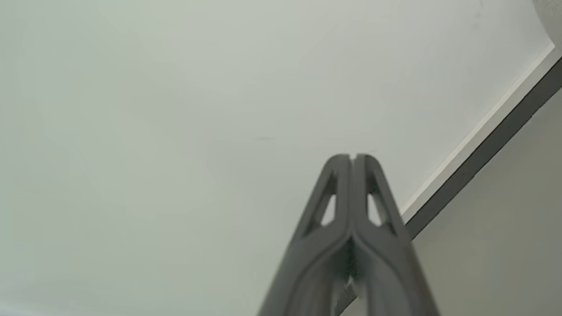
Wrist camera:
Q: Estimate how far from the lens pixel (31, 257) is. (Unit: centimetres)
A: 92.7 centimetres
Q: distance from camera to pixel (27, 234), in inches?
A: 35.2 inches
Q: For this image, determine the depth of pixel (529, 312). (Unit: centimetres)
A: 57.7 centimetres
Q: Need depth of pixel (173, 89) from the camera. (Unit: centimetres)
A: 71.2 centimetres
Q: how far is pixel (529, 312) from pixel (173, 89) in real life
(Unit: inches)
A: 24.4 inches
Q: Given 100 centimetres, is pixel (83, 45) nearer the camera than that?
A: yes
